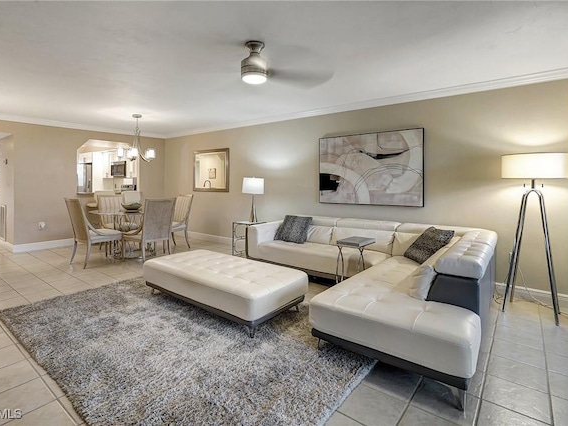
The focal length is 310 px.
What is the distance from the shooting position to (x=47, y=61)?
115 inches

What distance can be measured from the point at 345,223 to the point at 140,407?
3342 millimetres

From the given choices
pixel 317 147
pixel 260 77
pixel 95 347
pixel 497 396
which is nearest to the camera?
pixel 497 396

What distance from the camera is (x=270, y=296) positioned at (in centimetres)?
256

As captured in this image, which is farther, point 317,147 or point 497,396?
point 317,147

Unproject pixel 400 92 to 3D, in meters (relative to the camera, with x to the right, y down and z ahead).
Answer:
(1.48, -1.54, 4.04)

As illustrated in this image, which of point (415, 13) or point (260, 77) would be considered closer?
point (415, 13)

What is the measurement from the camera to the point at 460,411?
1.73 metres

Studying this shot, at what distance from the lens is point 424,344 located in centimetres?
179

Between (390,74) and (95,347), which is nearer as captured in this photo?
(95,347)

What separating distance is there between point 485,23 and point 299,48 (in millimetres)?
1392

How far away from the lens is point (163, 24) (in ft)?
7.48

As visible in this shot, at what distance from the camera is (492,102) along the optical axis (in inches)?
143

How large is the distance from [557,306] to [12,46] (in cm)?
536

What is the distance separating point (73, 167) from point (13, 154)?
94cm

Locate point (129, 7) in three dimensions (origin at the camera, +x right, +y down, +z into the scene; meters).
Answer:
(-1.03, -1.37, 2.05)

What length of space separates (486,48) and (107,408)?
380cm

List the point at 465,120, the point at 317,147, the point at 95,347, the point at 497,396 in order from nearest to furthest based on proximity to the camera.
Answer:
the point at 497,396 < the point at 95,347 < the point at 465,120 < the point at 317,147

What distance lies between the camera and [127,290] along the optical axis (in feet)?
11.5

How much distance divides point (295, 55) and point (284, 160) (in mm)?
2651

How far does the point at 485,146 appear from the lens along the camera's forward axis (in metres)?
3.68

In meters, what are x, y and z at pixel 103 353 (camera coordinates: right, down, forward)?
(-1.29, 1.00, 2.18)

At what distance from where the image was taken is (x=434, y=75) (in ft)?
11.2
